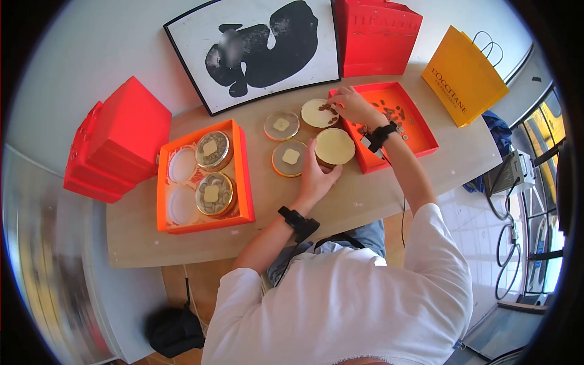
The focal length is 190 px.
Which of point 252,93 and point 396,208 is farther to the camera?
point 252,93

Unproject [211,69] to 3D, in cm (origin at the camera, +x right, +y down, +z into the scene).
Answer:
(-23.1, -36.6, 45.4)

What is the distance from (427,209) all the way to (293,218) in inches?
11.88

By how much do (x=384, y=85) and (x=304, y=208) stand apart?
51.5cm

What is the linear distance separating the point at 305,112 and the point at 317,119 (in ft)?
0.149

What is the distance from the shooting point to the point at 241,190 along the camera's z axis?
453mm

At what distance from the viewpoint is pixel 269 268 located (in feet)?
2.193

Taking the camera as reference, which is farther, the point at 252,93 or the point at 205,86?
the point at 252,93

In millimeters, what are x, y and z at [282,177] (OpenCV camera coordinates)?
(-14, -32, 547)

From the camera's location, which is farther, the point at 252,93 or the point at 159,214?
the point at 252,93

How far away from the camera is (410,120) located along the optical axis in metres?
0.510

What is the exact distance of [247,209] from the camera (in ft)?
1.506

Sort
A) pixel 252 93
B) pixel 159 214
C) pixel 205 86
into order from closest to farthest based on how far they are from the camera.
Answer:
pixel 159 214
pixel 205 86
pixel 252 93

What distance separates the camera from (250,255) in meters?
0.413

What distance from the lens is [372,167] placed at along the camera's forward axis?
457 mm

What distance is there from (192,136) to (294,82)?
0.376 meters

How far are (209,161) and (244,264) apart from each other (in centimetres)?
28.6

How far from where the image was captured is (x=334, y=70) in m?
0.540

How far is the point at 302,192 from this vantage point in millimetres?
448

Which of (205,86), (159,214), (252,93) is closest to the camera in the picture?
(159,214)

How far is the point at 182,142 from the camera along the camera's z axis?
501mm

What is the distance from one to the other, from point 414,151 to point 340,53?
0.405 m

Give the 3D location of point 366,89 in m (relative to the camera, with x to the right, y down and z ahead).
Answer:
(0.272, -0.337, 0.532)
